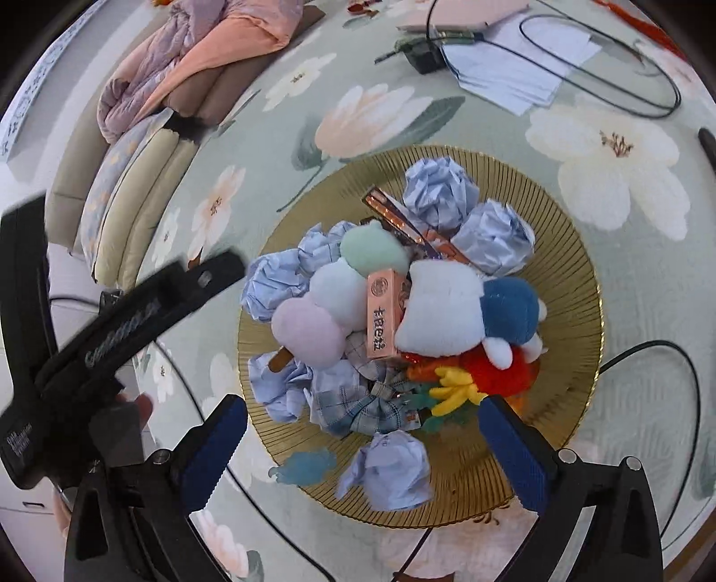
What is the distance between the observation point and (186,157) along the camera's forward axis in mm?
659

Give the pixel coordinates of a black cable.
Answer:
[659, 343]

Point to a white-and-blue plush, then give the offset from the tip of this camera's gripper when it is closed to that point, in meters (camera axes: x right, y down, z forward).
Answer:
(470,309), offset (0.054, -0.041, 0.003)

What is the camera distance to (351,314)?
0.623ft

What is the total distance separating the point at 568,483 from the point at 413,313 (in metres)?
0.112

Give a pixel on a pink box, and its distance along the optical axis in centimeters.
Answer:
(383,314), 16.6 centimeters

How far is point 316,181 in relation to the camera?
321mm

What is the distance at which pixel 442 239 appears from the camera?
0.587 ft

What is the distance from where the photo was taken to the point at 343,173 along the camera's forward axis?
21.3 cm

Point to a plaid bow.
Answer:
(376,403)

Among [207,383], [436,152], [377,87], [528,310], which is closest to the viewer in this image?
[528,310]

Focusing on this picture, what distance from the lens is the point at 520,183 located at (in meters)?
0.139

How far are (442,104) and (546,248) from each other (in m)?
0.231

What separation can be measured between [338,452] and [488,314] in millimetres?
149

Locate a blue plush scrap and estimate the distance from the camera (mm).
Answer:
[304, 464], 179 mm

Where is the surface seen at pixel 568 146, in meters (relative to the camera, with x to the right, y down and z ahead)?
(0.198, -0.163, 0.169)

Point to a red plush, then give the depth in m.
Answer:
[492,372], 0.137 m

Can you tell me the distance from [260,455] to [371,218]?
0.988ft

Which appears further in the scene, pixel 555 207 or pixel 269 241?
pixel 269 241

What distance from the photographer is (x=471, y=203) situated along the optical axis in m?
0.167

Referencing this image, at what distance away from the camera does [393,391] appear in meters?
0.181

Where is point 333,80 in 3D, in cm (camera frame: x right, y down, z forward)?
(-5.0, -42.9, 36.2)

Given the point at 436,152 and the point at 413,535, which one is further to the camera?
the point at 413,535
